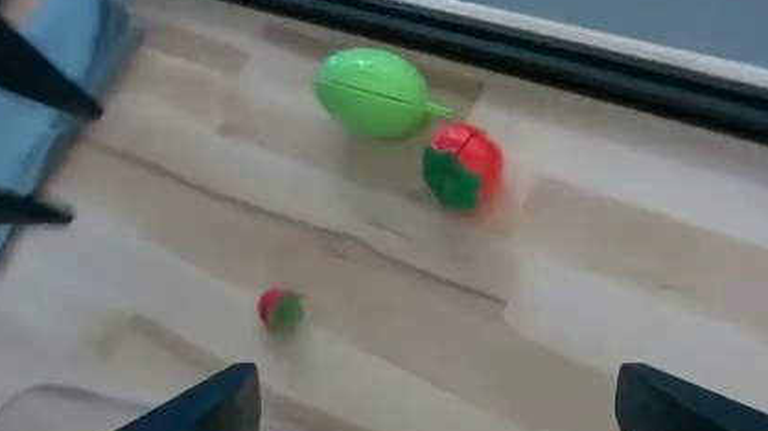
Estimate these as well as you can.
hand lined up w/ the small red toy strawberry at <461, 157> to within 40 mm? yep
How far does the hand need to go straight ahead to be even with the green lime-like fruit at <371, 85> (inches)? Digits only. 10.2
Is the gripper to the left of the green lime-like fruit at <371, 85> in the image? nope
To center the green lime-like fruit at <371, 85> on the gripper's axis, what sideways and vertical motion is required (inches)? left: 1.0, up: 1.7
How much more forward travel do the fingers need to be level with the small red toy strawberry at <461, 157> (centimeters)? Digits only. 21.7
